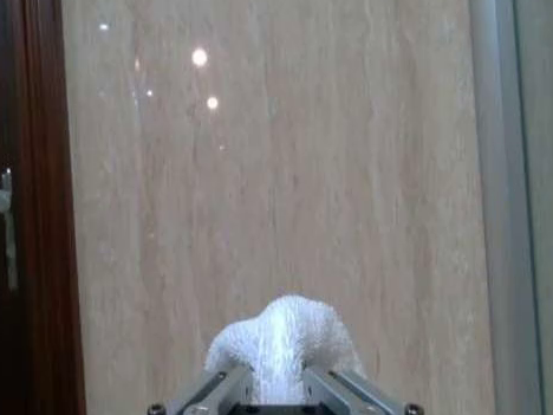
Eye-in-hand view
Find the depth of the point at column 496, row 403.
Somewhere near 45 cm.
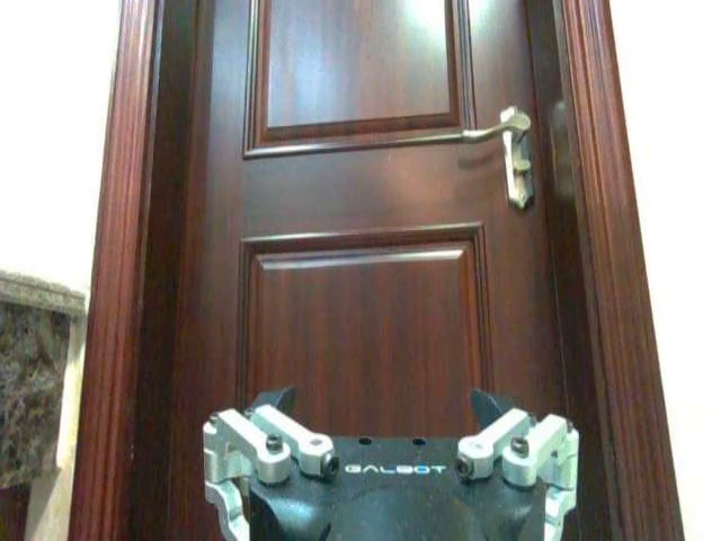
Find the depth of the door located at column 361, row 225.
Somewhere near 68 cm.
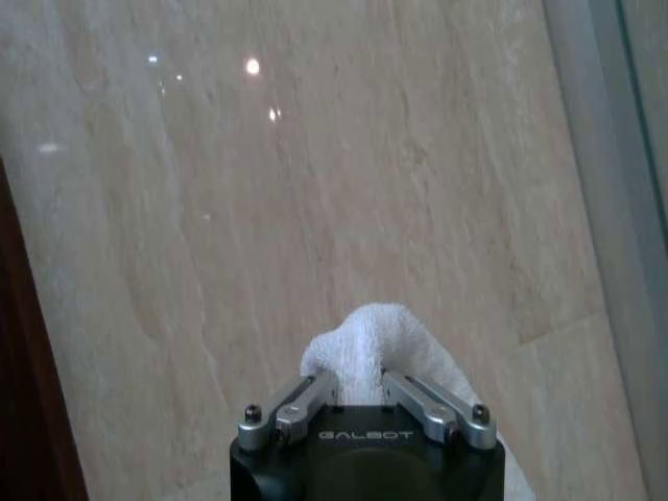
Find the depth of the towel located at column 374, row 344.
Somewhere near 18 cm.
